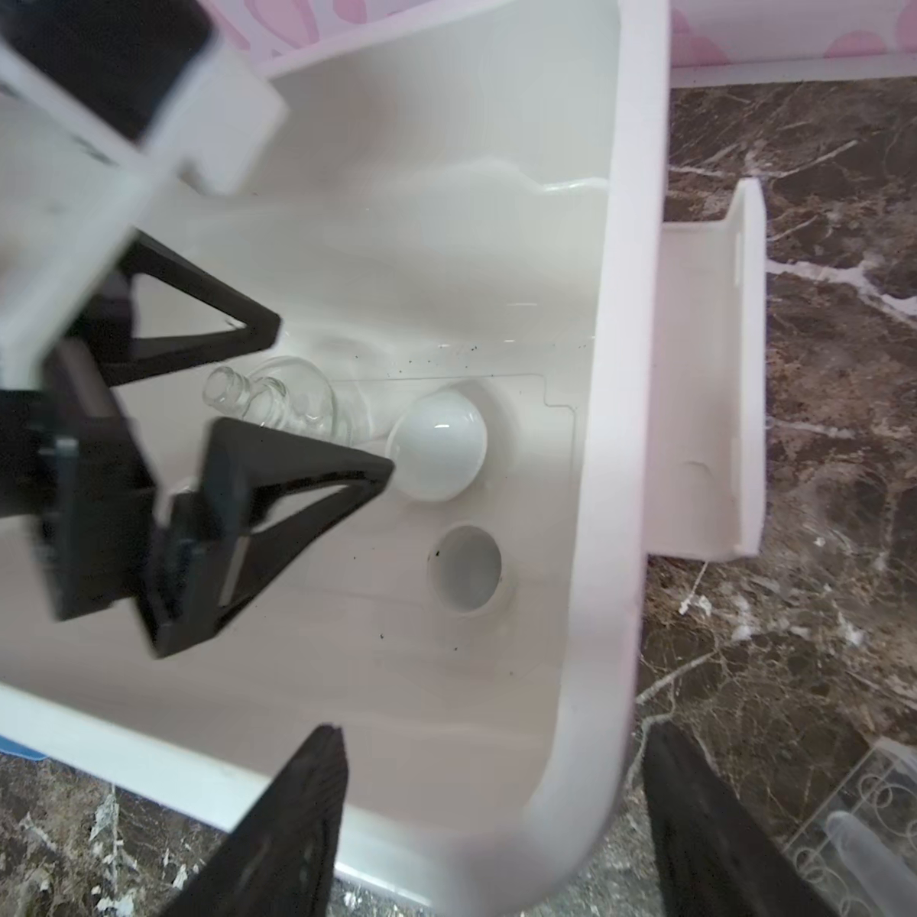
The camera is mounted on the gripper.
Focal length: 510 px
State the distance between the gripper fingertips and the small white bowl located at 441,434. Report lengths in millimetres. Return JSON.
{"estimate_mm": 244}
